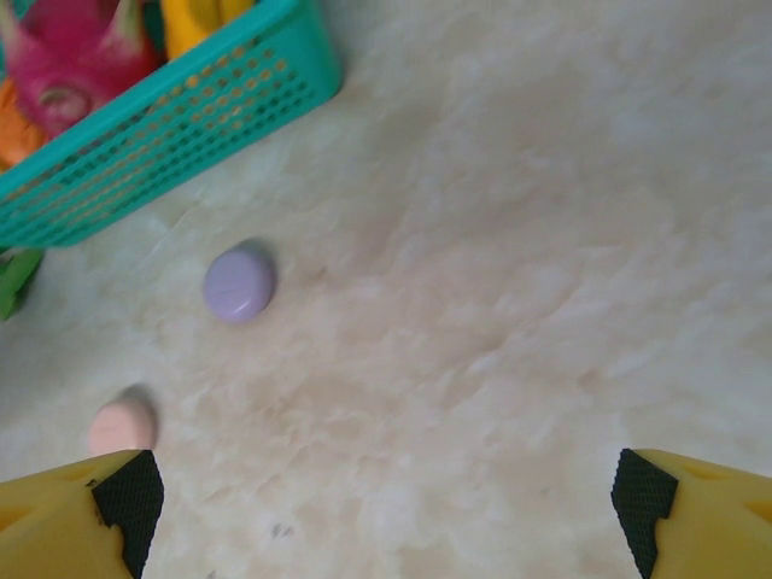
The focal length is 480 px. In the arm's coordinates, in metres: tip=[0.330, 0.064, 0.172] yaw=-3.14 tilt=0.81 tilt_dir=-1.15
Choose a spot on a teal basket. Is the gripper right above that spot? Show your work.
Teal basket: at (269, 66)
Where the gripper would land: (514, 445)
Gap right in the picture ≈ -0.111 m
Gap up in the picture ≈ 0.208 m
Picture right, in the arm's axes = (cos(yaw), sin(yaw)) = (cos(-3.14), sin(-3.14)) = (-1.000, -0.002)
Picture up, in the arm's axes = (-sin(yaw), cos(yaw)) = (0.002, -1.000)
Move = gap right × picture right + gap up × picture up = -0.111 × (-1.000, -0.002) + 0.208 × (0.002, -1.000) = (0.111, -0.208) m
Goal = tip + move = (0.330, 0.064) + (0.111, -0.208) = (0.441, -0.144) m
Distance to move = √(0.111² + (-0.208)²) = 0.236 m
Lined up (within 0.02 m)? 0.236 ≥ 0.02, so no
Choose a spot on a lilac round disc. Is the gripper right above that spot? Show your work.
Lilac round disc: at (239, 282)
Where the gripper would land: (514, 445)
Gap right in the picture ≈ -0.159 m
Gap up in the picture ≈ 0.097 m
Picture right, in the arm's axes = (cos(yaw), sin(yaw)) = (cos(-3.14), sin(-3.14)) = (-1.000, -0.002)
Picture up, in the arm's axes = (-sin(yaw), cos(yaw)) = (0.002, -1.000)
Move = gap right × picture right + gap up × picture up = -0.159 × (-1.000, -0.002) + 0.097 × (0.002, -1.000) = (0.159, -0.097) m
Goal = tip + move = (0.330, 0.064) + (0.159, -0.097) = (0.489, -0.033) m
Distance to move = √(0.159² + (-0.097)²) = 0.186 m
Lined up (within 0.02 m)? 0.186 ≥ 0.02, so no
